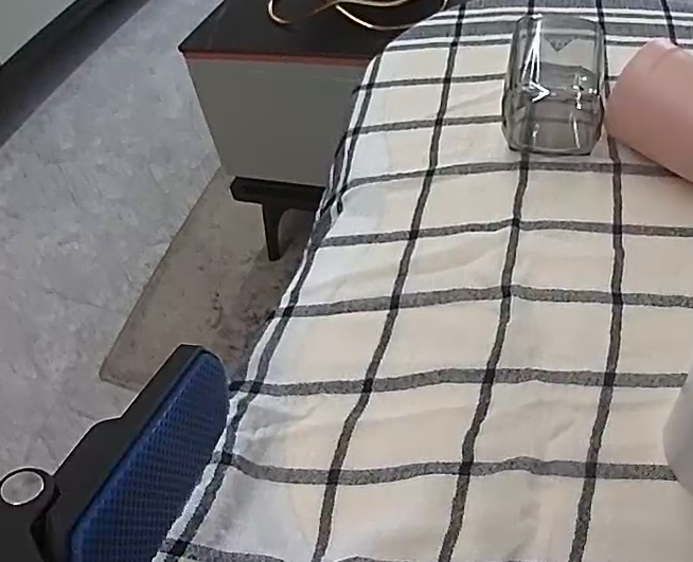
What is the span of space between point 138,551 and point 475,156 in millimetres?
377

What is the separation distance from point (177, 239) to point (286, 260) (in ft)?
0.753

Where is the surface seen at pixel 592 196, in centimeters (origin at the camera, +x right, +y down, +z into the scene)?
(15.2, -5.1, 38.0)

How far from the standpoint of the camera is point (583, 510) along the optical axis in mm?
266

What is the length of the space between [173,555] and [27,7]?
1.565 m

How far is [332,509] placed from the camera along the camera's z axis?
0.955 ft

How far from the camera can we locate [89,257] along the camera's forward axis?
1166 millimetres

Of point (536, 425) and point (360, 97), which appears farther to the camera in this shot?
point (360, 97)

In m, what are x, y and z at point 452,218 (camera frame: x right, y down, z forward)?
(0.064, -0.038, 0.390)

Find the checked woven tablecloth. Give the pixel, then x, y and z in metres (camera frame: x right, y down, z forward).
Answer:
[502, 294], at (0.084, 0.008, 0.348)

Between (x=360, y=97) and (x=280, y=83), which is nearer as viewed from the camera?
(x=360, y=97)

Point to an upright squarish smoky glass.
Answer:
(553, 82)

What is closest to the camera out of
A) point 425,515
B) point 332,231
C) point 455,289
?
point 425,515

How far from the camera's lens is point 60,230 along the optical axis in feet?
4.043

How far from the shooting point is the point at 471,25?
525 millimetres

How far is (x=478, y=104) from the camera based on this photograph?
0.454m

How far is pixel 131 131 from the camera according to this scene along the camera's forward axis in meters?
1.410

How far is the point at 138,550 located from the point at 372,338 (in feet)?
0.881

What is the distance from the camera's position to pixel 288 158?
849 millimetres
